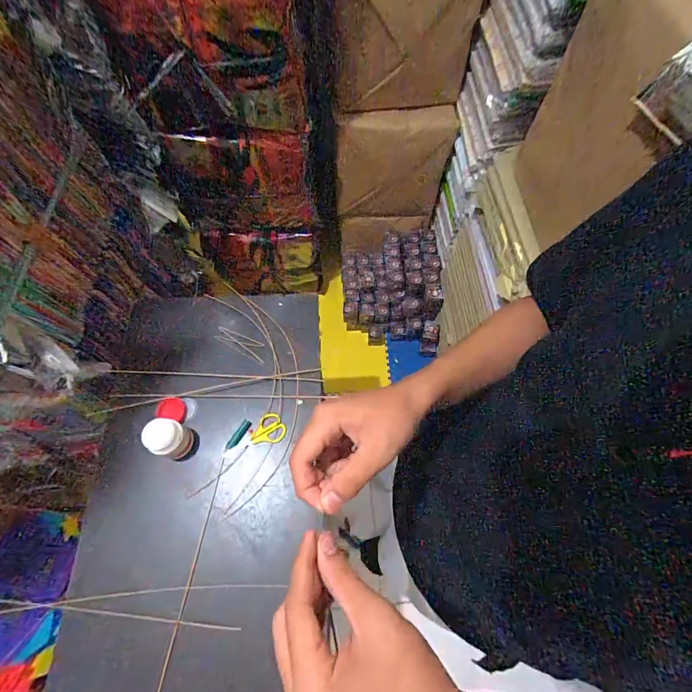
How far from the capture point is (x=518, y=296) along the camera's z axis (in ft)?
2.670

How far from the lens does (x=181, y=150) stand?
1.036 metres

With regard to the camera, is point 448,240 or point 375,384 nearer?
point 448,240

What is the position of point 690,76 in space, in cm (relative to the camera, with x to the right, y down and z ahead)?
(41.3, -32.3, 43.4)

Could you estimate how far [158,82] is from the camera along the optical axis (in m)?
0.844

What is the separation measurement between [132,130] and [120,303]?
0.496m

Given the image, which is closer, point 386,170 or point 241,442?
point 241,442

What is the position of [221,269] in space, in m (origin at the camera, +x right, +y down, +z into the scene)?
(-0.503, -0.309, 1.461)

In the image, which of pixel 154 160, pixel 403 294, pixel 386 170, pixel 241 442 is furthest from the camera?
pixel 403 294

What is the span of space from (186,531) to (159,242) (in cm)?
88.5

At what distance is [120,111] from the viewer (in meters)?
0.952

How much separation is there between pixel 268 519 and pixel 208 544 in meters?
0.099

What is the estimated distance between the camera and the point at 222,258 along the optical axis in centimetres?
141.5

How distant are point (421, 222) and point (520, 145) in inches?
22.24

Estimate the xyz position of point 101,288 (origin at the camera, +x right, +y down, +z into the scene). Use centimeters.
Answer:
(-57.4, -13.5, 85.1)

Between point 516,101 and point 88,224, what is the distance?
3.434ft

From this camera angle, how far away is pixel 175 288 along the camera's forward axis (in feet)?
4.062

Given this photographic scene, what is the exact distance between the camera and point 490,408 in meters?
0.411

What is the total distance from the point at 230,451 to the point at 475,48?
1217 millimetres

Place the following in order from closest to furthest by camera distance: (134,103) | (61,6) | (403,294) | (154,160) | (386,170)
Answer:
(61,6) < (134,103) < (154,160) < (386,170) < (403,294)

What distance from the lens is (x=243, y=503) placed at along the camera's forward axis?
0.616 m

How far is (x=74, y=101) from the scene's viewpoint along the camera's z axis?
859mm

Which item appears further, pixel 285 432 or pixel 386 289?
pixel 386 289
